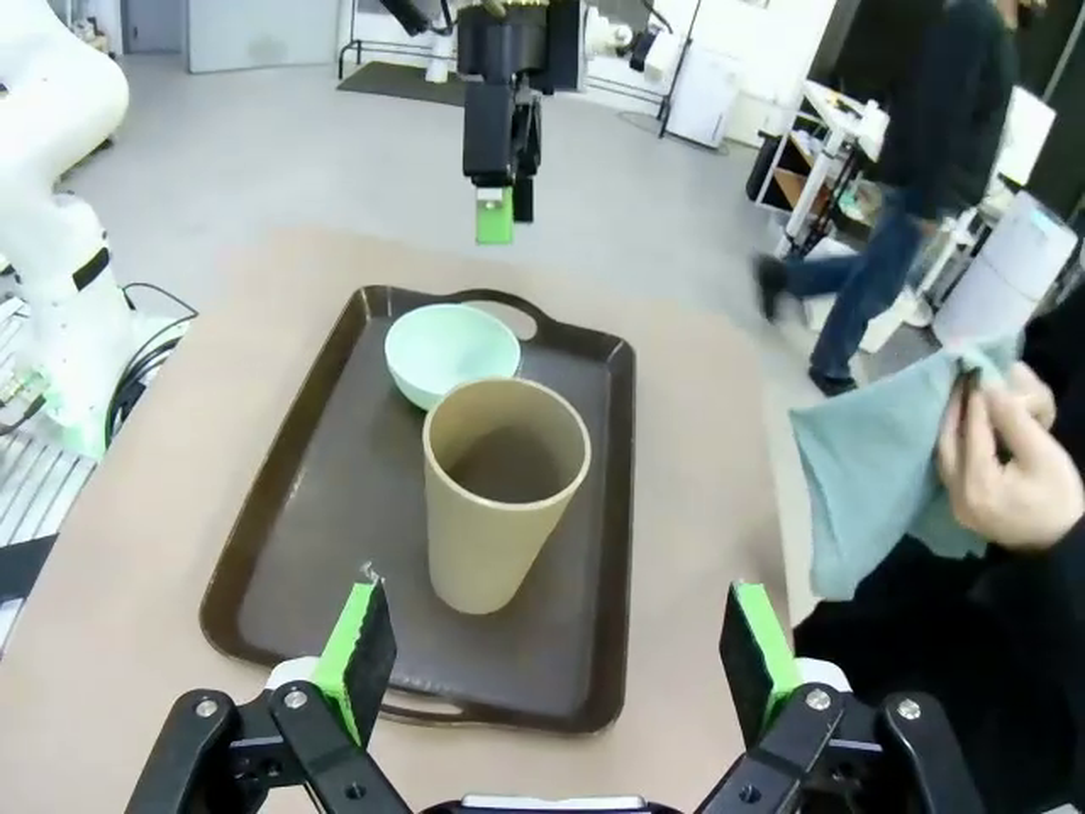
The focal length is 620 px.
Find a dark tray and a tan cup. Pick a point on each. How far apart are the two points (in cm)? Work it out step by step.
Dark tray: pixel (333, 507), depth ≈ 44.7 cm
Tan cup: pixel (506, 441), depth ≈ 37.2 cm
Offset in the image plane ≈ 14.9 cm
Depth offset = 44.7 - 37.2 = 7.5 cm
Straight-line distance = √(offset in the image plane² + depth offset²) = √(14.9² + 7.5²) = 16.7 cm
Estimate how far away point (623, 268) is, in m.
2.316
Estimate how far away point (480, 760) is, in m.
0.352
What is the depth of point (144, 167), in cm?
227.3
